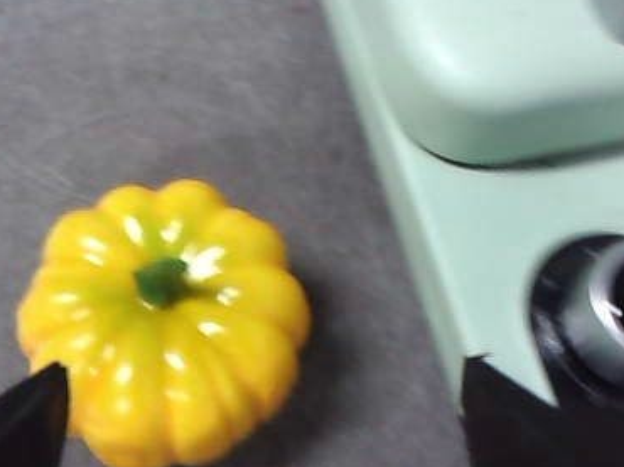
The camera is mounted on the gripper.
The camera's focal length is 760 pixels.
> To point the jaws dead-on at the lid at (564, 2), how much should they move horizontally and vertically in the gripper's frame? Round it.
right: 8 centimeters; up: 5 centimeters
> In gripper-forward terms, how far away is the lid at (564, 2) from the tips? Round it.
10 centimeters
